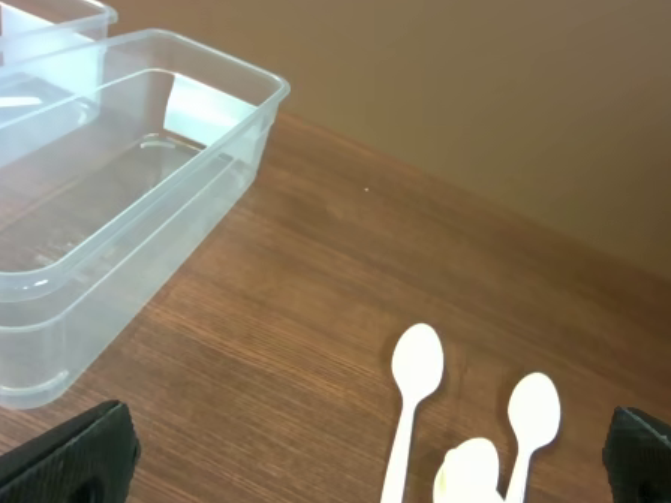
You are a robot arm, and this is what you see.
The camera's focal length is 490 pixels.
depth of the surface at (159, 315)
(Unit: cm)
31.4 centimetres
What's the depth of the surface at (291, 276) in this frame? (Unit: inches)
15.0 inches
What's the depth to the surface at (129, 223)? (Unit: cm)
22.6 centimetres
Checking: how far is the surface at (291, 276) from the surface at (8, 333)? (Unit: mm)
203 millimetres
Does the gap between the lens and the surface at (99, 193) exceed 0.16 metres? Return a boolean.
true
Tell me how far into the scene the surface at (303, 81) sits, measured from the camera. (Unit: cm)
60.5 centimetres
